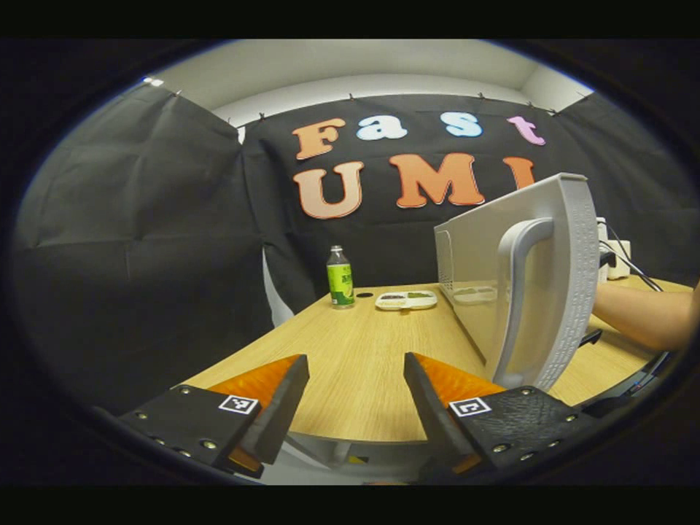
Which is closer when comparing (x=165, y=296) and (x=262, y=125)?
(x=165, y=296)

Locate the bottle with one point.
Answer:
(340, 278)

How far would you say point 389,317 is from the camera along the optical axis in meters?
0.513

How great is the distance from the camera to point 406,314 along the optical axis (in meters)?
0.521

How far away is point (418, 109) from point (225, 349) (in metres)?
1.461

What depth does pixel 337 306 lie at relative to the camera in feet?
2.016

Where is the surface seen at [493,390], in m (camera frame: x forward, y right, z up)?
(0.083, 0.071, -0.072)

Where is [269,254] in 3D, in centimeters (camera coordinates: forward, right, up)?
(102.0, -36.9, 4.1)

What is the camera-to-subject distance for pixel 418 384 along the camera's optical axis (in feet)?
0.346

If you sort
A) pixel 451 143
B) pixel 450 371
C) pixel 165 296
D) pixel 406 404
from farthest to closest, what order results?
pixel 451 143
pixel 165 296
pixel 406 404
pixel 450 371

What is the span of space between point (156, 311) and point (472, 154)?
134.0 centimetres

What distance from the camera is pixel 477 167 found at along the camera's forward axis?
793 millimetres

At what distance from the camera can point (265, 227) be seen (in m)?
1.019

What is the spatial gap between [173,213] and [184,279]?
263mm

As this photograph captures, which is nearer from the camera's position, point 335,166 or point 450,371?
point 450,371

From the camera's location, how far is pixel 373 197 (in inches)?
36.83

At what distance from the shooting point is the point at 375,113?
906 mm

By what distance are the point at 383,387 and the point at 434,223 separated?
0.794 meters
